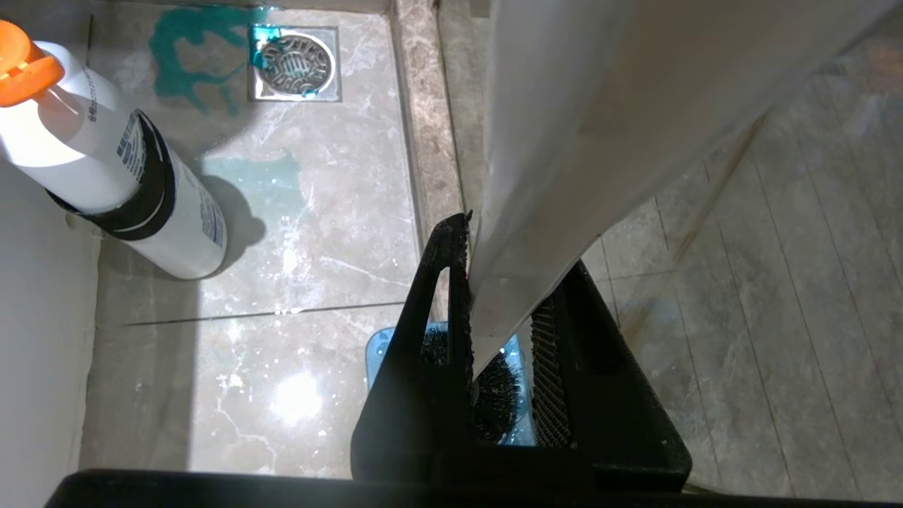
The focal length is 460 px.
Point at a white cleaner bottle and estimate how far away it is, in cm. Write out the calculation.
Position in the image: (106, 163)
Endpoints: (58, 204), (140, 109)
Span in pixels = √((140 - 58)² + (204 - 109)²) = 125 px
Actual span ≈ 7.3 cm
Depth = focal length · actual span / span in pixels = 460 · 7.3 / 125 = 26.9 cm
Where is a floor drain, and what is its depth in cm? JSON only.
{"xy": [294, 63], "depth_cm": 52.4}
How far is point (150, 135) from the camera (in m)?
0.294
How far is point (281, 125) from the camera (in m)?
0.498
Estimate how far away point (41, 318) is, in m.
0.343
